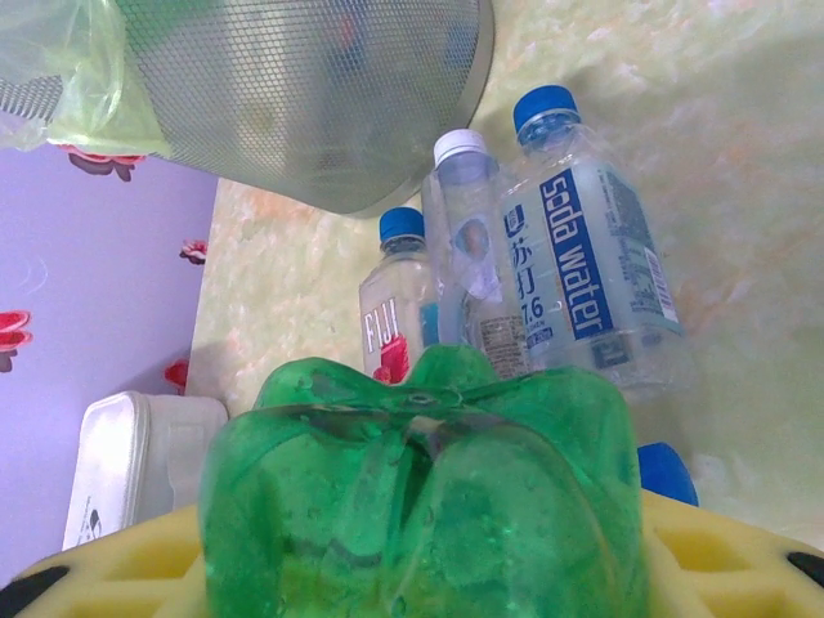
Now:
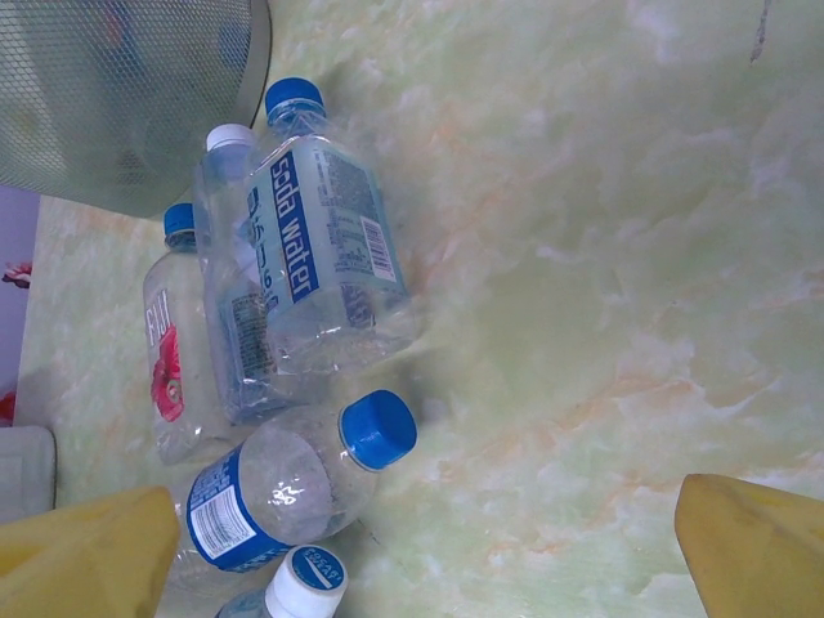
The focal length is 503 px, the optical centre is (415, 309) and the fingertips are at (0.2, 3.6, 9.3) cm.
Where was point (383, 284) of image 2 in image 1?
[670, 325]
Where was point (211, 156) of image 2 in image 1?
[446, 164]
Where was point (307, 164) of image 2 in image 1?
[590, 186]
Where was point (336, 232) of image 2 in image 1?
[629, 266]
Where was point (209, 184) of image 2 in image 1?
[448, 195]
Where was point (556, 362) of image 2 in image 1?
out of view
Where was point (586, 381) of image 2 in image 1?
out of view
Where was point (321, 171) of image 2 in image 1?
[607, 196]
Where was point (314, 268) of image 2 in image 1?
[607, 305]
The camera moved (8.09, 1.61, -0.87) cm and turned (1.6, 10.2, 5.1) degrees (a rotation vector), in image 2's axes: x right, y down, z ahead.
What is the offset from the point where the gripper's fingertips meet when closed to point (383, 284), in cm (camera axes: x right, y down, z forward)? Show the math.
Same point in image 1: (670, 325)
Lens distortion: small
Corrected for the turn = (670, 325) rotated by (-1.6, -10.2, -5.1) degrees = (567, 320)
Disparity in x = 567 - 383 = 184 px
Pixels from centre = 567 - 415 = 152 px
Depth = (focal length * move right - pixels from centre * move ahead) / disparity = (503 * 8.09 - 152 * (-0.87)) / 184 = (4069.27 - (-132.24)) / 184 = 4201.51 / 184 = 22.8 cm
Right of the camera = (x - centre x) * depth / focal length = (383 - 415) * 22.8 / 503 = -1.5 cm
Down from the camera = (y - centre y) * depth / focal length = (284 - 309) * 22.8 / 503 = -1.1 cm
From the fingertips = (right, down, depth) - fingertips = (-1.5, -1.1, 22.8) - (0.2, 3.6, 9.3) = (-1.7, -4.7, 13.5) cm
Between the fingers? no
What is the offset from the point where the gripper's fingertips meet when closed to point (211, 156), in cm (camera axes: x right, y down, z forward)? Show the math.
Same point in image 1: (446, 164)
Lens distortion: small
Corrected for the turn = (446, 164) rotated by (-1.6, -10.2, -5.1) degrees = (344, 180)
Disparity in x = 344 - 211 = 133 px
Pixels from centre = 344 - 415 = -71 px
Depth = (focal length * move right - pixels from centre * move ahead) / disparity = (503 * 8.09 - (-71) * (-0.87)) / 133 = (4069.27 - 61.77) / 133 = 4007.5 / 133 = 30.1 cm
Right of the camera = (x - centre x) * depth / focal length = (211 - 415) * 30.1 / 503 = -12.2 cm
Down from the camera = (y - centre y) * depth / focal length = (156 - 309) * 30.1 / 503 = -9.2 cm
From the fingertips = (right, down, depth) - fingertips = (-12.2, -9.2, 30.1) - (0.2, 3.6, 9.3) = (-12.4, -12.8, 20.8) cm
Between the fingers? no
